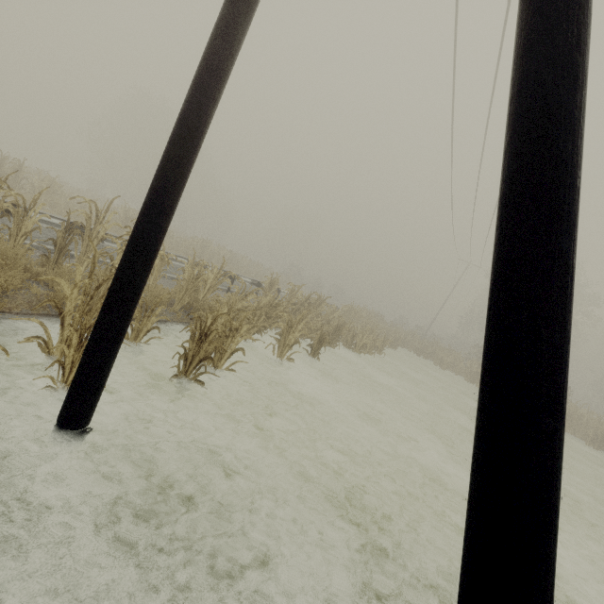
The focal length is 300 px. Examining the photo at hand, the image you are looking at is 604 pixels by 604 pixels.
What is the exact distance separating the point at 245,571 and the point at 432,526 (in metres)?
3.46

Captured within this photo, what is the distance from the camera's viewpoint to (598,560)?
613 centimetres

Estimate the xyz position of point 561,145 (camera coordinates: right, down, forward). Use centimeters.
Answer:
(96, -58, 111)

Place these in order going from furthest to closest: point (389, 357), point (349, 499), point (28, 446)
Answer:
point (389, 357) → point (349, 499) → point (28, 446)

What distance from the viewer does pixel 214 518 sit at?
3234 millimetres

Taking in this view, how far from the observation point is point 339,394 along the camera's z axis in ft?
30.6

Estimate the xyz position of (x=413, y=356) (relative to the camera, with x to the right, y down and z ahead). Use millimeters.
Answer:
(9935, 4821, 26828)

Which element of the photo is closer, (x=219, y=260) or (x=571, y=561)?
(x=571, y=561)

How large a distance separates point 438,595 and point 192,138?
221 inches

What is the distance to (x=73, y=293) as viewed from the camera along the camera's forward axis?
396 centimetres

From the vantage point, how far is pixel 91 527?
262cm

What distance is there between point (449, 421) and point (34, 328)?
12920mm

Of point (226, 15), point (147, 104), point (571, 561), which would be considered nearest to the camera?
point (226, 15)

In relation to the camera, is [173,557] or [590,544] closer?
[173,557]

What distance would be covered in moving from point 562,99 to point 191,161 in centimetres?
266

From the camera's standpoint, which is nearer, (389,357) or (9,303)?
(9,303)

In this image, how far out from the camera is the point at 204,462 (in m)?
3.96

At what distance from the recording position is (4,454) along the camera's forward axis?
288cm

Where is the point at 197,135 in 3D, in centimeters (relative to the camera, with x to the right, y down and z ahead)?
(-95, -151, 274)
